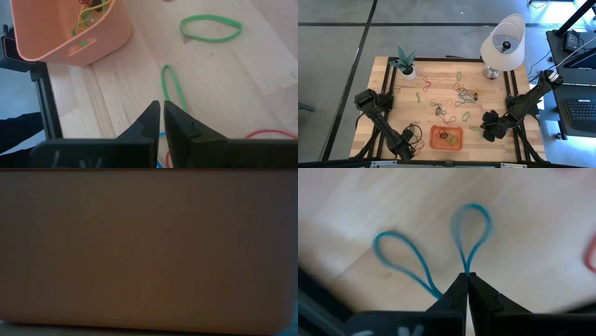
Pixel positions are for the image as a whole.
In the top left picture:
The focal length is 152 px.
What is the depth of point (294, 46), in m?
0.164
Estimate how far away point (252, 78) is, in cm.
17.2
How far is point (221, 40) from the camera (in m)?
0.188
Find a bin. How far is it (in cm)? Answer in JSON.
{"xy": [70, 33], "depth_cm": 26.6}
